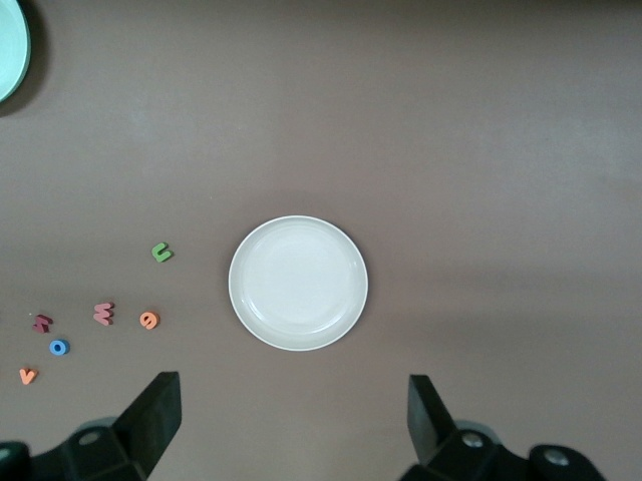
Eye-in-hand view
the beige plate at (298, 284) camera range (inches): 22.5
depth of the spot at pixel (587, 304) (inches): 22.3
Distance (the spot at pixel (299, 187), the beige plate at (298, 284)) (inches): 5.5
the spot at pixel (299, 187) depth value (inches): 21.9
distance from camera to the spot at pixel (303, 170) (inches): 21.7
the spot at pixel (23, 179) depth (inches): 22.3
dist the spot at pixel (174, 128) to the spot at pixel (303, 170) (inches): 7.6
the spot at pixel (427, 338) depth value (inches): 22.9
